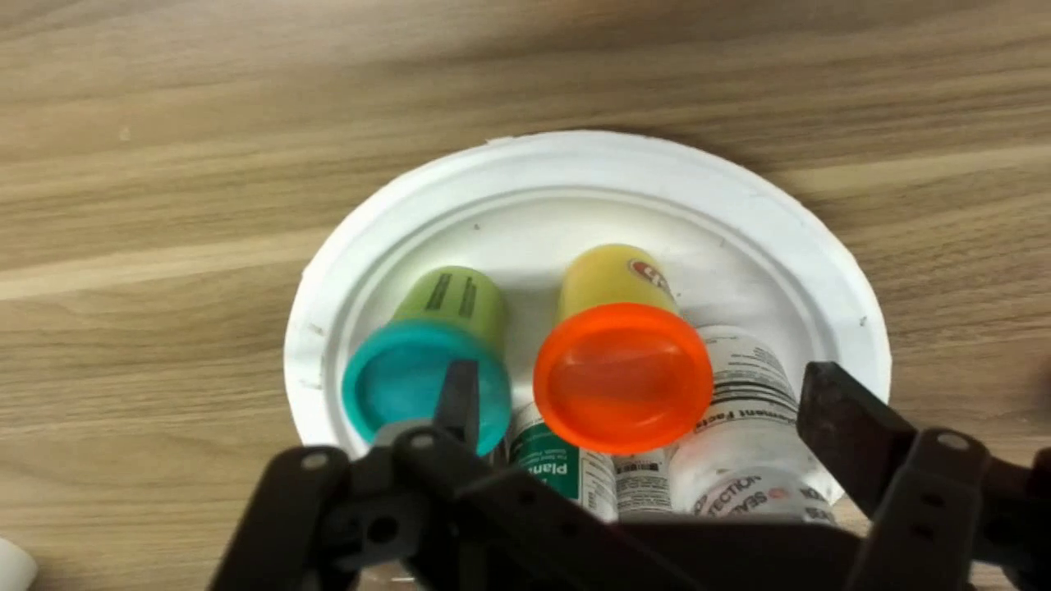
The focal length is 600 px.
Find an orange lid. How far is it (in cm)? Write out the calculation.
Location: (621, 374)
Opposite edges: (534, 378), (713, 378)
Apparent size = 713 - 534 = 179 px
Real size ≈ 4.9 cm
Distance = focal length * real size / apparent size = 600 * 4.9 / 179 = 16.4 cm
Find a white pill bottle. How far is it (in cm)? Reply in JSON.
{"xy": [745, 470], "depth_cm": 16.9}
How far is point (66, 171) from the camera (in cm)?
20.5
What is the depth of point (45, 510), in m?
0.30
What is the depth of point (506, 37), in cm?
17.4
